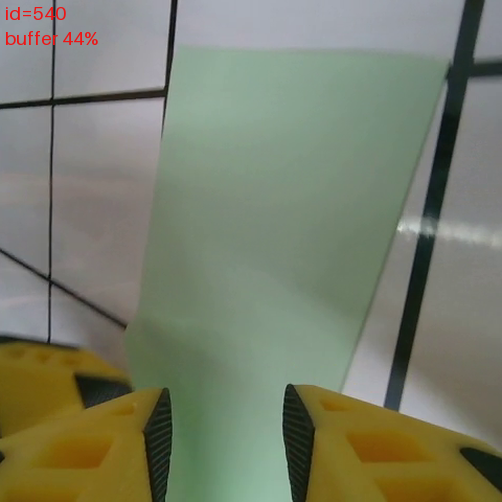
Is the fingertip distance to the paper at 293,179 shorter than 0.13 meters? Yep
